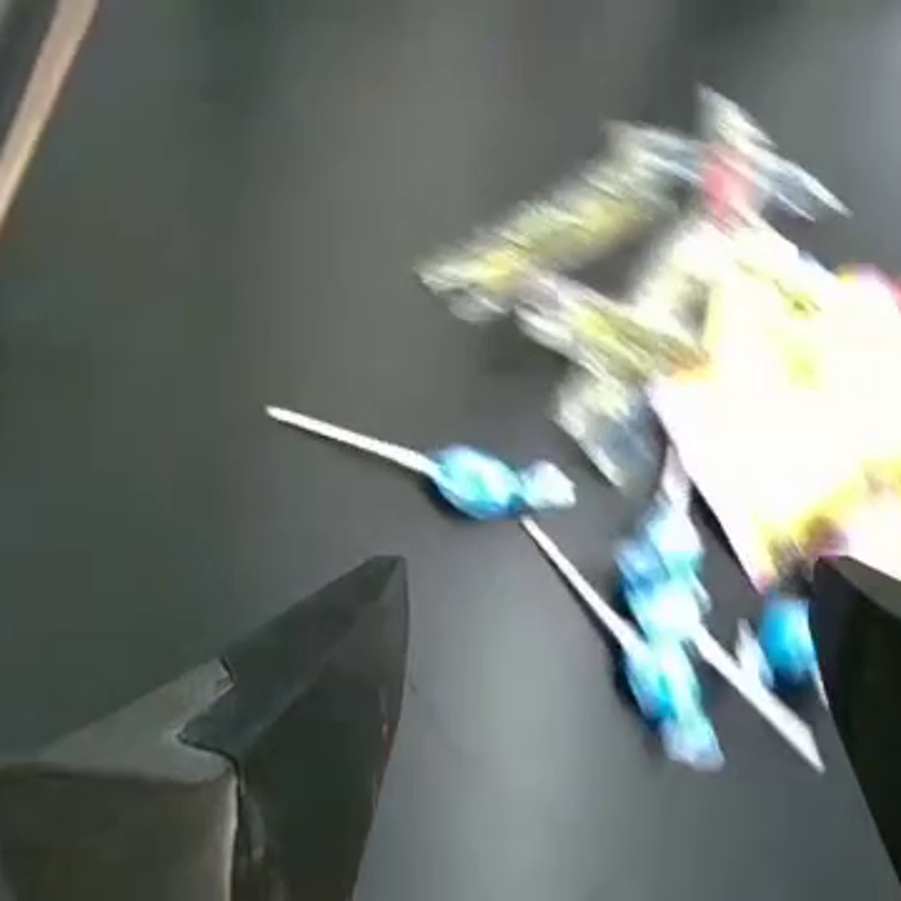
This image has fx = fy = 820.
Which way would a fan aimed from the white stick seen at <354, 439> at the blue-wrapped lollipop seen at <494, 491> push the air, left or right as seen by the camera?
Right.
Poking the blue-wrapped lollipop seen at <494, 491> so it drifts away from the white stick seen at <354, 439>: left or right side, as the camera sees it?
Left.
